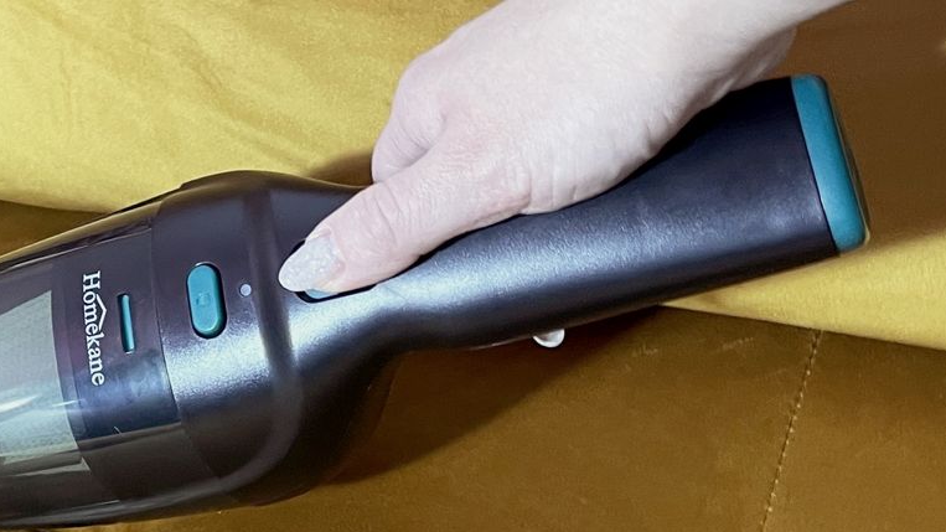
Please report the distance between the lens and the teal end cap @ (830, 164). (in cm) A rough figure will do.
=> The z-distance from the camera to the teal end cap @ (830, 164) is 58 cm.
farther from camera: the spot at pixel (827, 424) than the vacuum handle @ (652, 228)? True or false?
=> true
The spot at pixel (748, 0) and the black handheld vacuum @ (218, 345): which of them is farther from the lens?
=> Between the spot at pixel (748, 0) and the black handheld vacuum @ (218, 345), the object deeper in the scene is the black handheld vacuum @ (218, 345).
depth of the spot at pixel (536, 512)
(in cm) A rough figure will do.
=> In camera coordinates, the spot at pixel (536, 512) has a depth of 70 cm.
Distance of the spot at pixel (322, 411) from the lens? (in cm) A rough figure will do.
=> The distance between the lens and the spot at pixel (322, 411) is 66 cm.
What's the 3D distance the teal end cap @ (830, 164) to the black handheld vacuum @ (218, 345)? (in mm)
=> From the teal end cap @ (830, 164) to the black handheld vacuum @ (218, 345) it is 199 mm.
